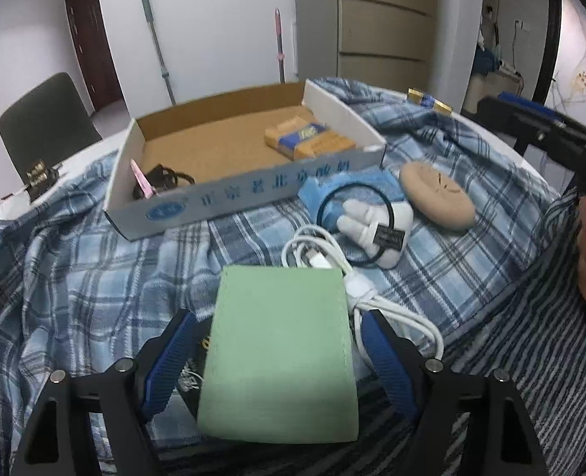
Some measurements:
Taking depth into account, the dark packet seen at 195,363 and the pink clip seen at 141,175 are 17.8 centimetres apart.
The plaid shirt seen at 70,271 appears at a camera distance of 16.2 centimetres.
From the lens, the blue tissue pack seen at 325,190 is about 18.3 centimetres away.
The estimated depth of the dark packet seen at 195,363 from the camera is 11.1 centimetres.
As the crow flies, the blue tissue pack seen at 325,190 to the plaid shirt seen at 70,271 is 22.9 centimetres.
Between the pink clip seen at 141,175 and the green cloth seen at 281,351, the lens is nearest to the green cloth.
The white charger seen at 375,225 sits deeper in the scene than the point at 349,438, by 8.3 centimetres.
